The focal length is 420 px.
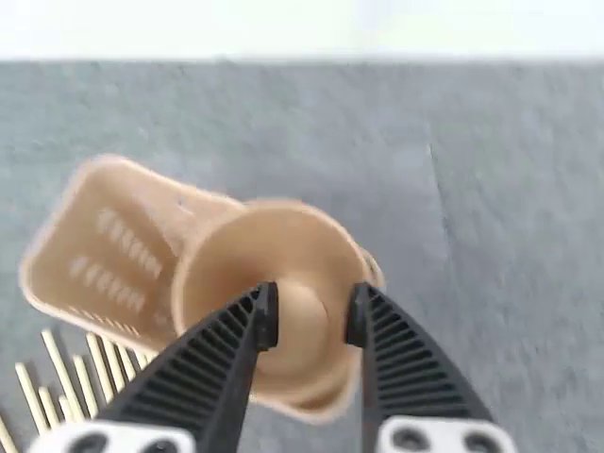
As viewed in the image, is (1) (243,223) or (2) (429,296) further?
(2) (429,296)

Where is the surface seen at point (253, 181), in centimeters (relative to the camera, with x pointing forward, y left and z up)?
(38.6, 5.3, 4.1)

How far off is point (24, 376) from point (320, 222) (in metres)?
0.269

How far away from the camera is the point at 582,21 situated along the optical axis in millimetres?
433

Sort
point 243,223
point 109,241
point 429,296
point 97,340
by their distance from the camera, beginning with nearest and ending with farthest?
1. point 243,223
2. point 109,241
3. point 97,340
4. point 429,296

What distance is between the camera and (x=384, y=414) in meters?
0.082

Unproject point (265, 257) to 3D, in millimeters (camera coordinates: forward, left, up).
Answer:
(205, 22, -15)

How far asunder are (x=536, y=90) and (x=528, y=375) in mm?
299

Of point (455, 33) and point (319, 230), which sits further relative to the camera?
point (455, 33)

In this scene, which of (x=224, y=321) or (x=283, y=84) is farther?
(x=283, y=84)

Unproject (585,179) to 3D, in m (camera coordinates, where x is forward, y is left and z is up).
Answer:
(0.422, -0.271, 0.047)

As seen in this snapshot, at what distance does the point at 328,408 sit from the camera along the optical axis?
0.171 metres

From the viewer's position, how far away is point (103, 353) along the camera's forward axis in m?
0.319

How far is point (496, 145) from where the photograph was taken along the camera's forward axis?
428mm

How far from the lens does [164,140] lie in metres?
0.392

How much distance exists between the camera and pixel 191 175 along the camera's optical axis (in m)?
0.382

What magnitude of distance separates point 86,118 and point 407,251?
31.5cm

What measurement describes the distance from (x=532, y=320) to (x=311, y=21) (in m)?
0.334

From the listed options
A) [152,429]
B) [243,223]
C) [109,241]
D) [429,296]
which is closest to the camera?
[152,429]

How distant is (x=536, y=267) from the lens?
0.380 m

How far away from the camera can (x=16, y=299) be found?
0.327m

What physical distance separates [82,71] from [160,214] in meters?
0.247
